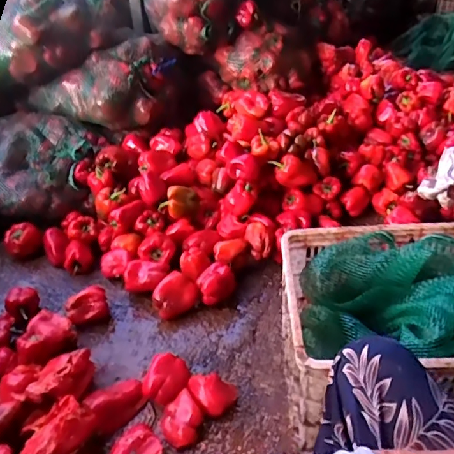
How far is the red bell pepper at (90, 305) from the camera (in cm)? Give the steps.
Opposite edges: (65, 310), (107, 301)
Real span ≈ 11.0 cm
Apparent span = √((107 − 65)² + (310 − 301)²) = 43 px
Focal length ≈ 480 px
Depth = focal length × real span ÷ apparent span = 480 × 11.0 ÷ 43 = 122.8 cm
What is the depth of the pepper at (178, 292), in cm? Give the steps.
Opposite edges: (158, 314), (196, 284)
Real span ≈ 12.4 cm
Apparent span = √((196 − 158)² + (314 − 284)²) = 48 px
Depth = focal length × real span ÷ apparent span = 480 × 12.4 ÷ 48 = 124.0 cm
